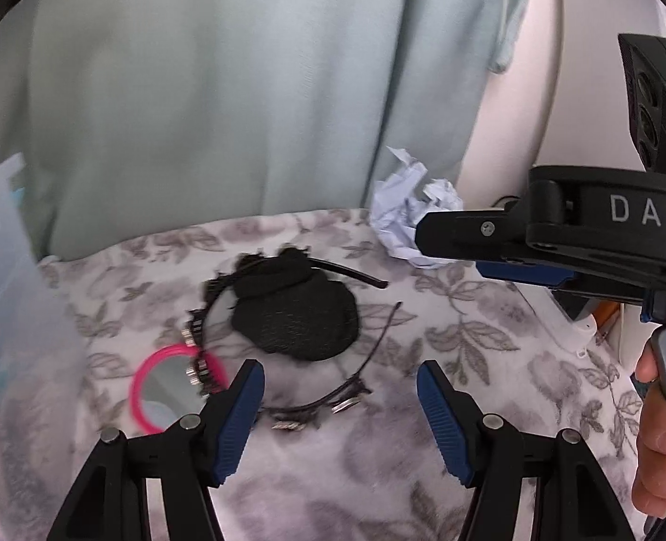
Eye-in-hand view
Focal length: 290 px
Q1. does the point at (395, 445) sit further than 8.1 centimeters away from the lens
Yes or no?
A1. yes

Q2. Point to the black studded headband.
A2. (321, 403)

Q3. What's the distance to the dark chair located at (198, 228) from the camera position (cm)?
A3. I can't spot any dark chair.

Q4. Of the two, the point at (332, 343) and the point at (242, 124), which one is farther back?
A4. the point at (242, 124)

